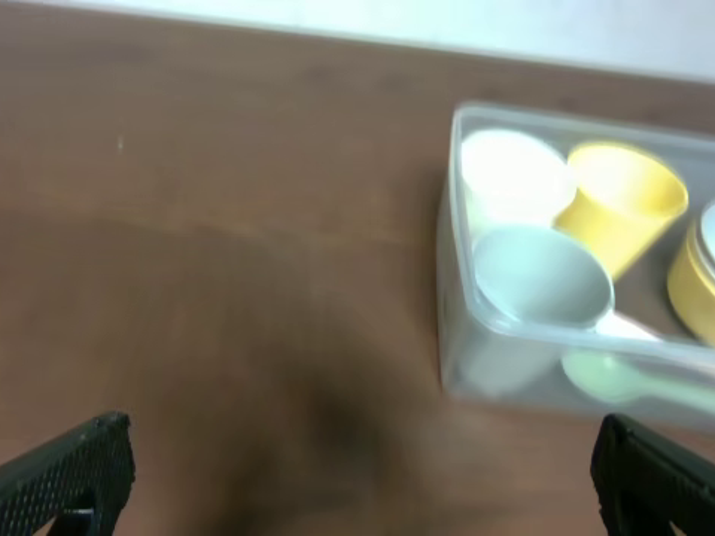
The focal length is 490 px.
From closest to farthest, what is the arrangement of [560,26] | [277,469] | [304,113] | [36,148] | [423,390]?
[277,469], [423,390], [36,148], [304,113], [560,26]

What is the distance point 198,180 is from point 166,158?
0.042 metres

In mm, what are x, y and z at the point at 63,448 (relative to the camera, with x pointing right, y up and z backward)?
(-46, -29, -75)

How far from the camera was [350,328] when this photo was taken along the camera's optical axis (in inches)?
12.74

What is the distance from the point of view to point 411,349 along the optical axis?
0.319 m

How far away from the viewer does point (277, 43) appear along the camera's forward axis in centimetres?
56.3

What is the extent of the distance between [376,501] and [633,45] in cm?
61.9

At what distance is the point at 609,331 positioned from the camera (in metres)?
0.334

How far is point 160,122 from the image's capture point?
0.446 metres

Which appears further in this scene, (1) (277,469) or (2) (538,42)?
(2) (538,42)

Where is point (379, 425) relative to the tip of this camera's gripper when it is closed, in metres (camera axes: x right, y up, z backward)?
(0.014, -0.058, -0.188)

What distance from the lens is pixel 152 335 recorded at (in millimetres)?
304

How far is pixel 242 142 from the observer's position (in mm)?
439

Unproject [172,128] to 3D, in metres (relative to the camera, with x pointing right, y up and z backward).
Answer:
(-0.170, 0.128, -0.441)

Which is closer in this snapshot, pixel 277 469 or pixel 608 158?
pixel 277 469

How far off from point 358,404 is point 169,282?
0.154 meters

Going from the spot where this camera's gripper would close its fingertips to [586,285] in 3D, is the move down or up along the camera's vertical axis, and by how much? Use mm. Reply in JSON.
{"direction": "up", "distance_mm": 25}

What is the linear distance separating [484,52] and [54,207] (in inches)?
20.05

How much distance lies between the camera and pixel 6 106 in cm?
43.8

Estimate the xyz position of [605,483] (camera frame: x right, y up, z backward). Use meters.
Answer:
(0.047, -0.041, -0.091)

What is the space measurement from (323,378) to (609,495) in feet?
0.725

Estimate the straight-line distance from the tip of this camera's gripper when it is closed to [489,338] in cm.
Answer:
15.3

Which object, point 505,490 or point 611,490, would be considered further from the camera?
point 505,490

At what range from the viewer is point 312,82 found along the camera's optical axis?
518 millimetres

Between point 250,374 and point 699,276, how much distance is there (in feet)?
0.978

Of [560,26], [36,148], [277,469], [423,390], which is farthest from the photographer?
[560,26]

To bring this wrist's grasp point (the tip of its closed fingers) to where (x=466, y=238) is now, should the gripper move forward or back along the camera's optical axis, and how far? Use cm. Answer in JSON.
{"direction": "forward", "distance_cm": 15.8}
